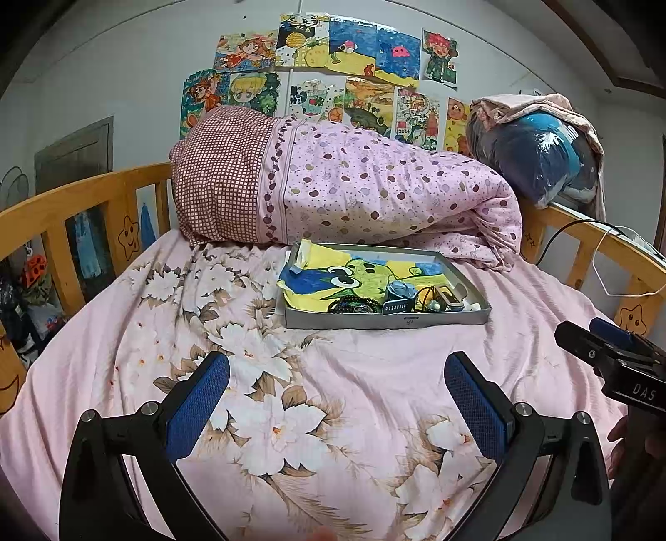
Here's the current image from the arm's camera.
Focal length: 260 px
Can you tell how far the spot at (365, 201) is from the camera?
Depth: 20.3 in.

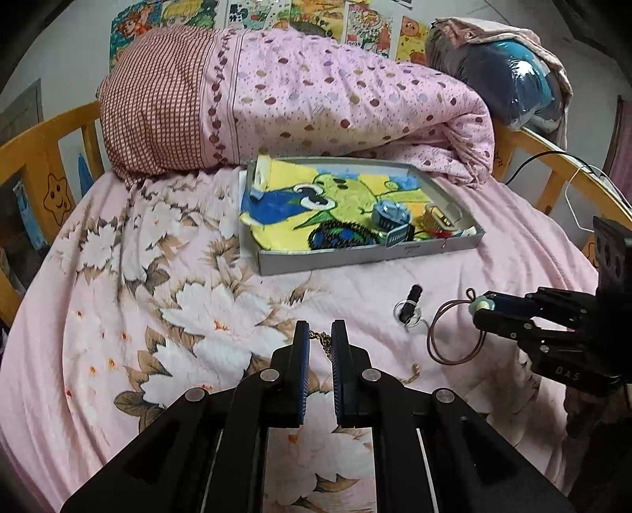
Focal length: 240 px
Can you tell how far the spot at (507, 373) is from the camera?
Depth: 7.2 in.

